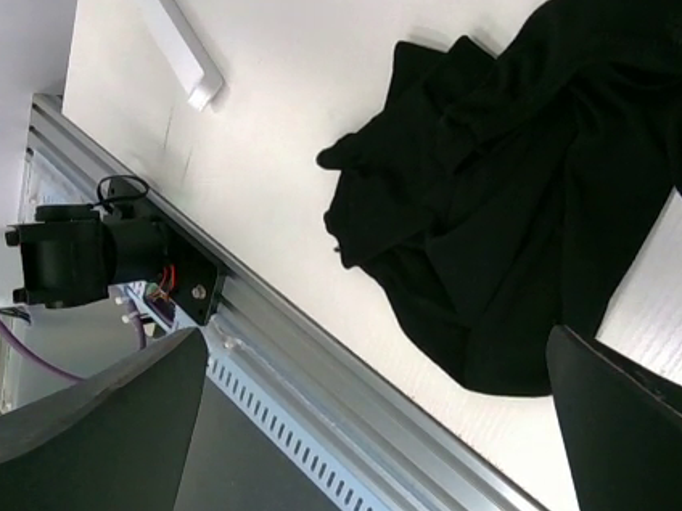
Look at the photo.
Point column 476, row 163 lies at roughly 347 mm from the camera.
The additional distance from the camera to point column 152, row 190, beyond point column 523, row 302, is 300 mm.
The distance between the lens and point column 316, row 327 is 523 mm.
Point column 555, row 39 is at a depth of 325 mm.
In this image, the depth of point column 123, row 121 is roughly 687 mm.
